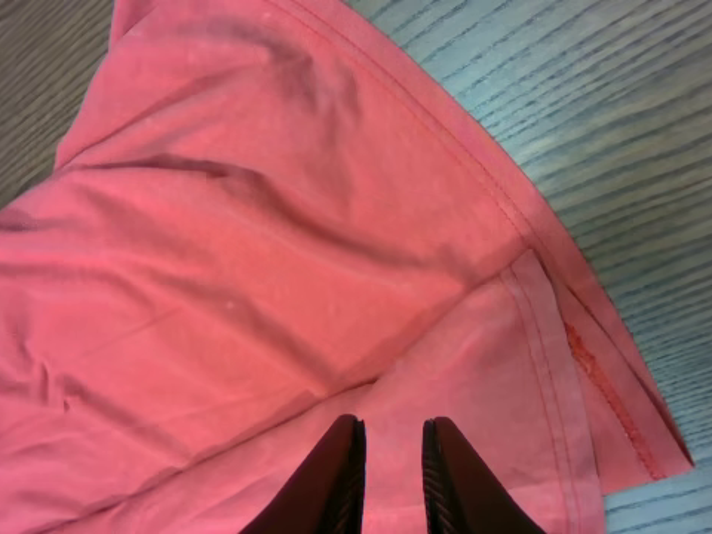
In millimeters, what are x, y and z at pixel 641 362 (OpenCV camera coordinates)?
(133, 45, 214)

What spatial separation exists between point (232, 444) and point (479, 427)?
0.156 m

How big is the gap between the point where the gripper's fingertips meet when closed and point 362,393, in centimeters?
17.5

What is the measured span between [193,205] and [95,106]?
0.252 feet

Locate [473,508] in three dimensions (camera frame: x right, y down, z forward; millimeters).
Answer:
(15, 30, 58)

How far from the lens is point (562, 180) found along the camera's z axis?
20.9 cm

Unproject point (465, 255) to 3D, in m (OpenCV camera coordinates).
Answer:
(0.054, -0.005, 0.231)

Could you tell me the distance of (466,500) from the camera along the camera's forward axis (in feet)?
0.196

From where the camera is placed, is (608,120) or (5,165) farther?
(5,165)

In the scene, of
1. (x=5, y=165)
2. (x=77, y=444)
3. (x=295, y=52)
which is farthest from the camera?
(x=77, y=444)

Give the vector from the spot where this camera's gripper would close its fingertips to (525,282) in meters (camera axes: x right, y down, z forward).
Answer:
(0.073, -0.027, 0.126)

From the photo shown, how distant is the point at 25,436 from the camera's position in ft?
1.212

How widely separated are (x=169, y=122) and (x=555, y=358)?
0.231 m

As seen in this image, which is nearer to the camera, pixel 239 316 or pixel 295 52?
pixel 295 52

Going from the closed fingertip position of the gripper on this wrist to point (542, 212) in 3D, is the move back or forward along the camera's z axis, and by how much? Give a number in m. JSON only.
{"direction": "forward", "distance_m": 0.120}

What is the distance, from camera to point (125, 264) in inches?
11.88

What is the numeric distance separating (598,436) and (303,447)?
0.159 meters

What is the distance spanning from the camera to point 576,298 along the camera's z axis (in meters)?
0.218

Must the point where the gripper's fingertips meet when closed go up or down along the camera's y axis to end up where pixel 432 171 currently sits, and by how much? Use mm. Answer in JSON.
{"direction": "up", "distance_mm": 80}

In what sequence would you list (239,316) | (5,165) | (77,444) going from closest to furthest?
1. (239,316)
2. (5,165)
3. (77,444)

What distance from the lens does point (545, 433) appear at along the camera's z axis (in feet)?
0.774

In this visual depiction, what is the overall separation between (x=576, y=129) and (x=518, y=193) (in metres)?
0.037

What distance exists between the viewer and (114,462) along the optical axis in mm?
345

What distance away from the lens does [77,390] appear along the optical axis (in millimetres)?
341

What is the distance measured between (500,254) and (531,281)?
19 millimetres

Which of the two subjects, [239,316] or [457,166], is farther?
[239,316]

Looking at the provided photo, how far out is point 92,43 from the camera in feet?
0.909
